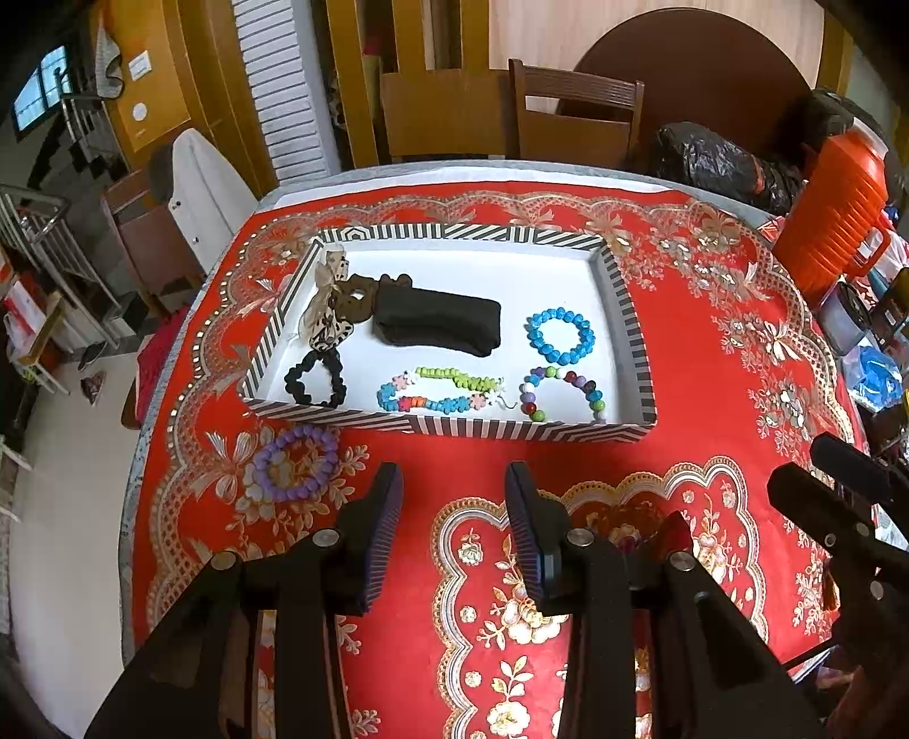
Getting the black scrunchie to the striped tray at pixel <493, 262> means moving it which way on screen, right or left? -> right
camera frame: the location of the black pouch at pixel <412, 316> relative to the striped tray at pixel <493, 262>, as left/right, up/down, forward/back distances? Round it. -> left: 8 centimeters, down: 8 centimeters, back: 8 centimeters
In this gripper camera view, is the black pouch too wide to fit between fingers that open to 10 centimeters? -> no
